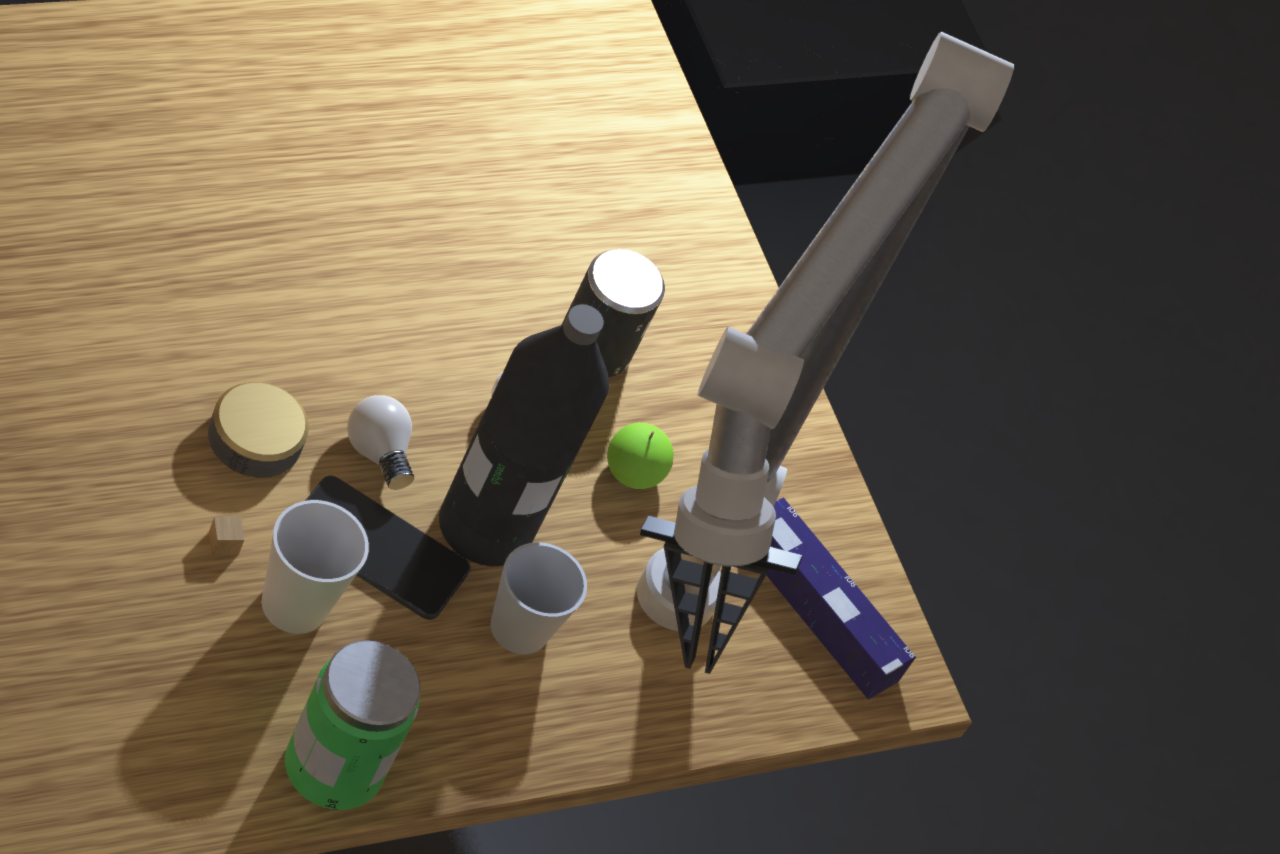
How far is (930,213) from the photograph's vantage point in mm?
4625

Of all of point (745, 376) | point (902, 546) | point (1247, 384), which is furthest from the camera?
point (1247, 384)

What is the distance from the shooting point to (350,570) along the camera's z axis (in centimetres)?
277.5

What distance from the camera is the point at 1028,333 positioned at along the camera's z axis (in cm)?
454.9

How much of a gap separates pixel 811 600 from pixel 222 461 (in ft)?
1.781

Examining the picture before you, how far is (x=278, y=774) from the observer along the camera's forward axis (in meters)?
2.718

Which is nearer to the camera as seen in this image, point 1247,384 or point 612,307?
point 612,307

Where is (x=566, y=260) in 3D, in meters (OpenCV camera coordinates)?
(-0.071, -0.160, 3.141)

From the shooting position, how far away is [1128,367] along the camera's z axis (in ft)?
14.992

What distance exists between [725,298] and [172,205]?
0.542 meters

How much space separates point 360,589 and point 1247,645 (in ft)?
6.005

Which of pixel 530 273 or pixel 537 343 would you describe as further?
pixel 530 273

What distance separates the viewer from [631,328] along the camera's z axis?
3.007 meters

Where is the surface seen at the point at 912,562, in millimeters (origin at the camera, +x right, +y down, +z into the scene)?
(354, 176, 4249)

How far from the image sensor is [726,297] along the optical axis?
317.6cm

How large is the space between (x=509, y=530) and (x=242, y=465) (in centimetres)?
24.1

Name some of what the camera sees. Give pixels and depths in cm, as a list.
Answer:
- box [837,608]: 294.0 cm
- can [258,429]: 287.1 cm

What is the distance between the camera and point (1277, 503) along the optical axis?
4507 millimetres
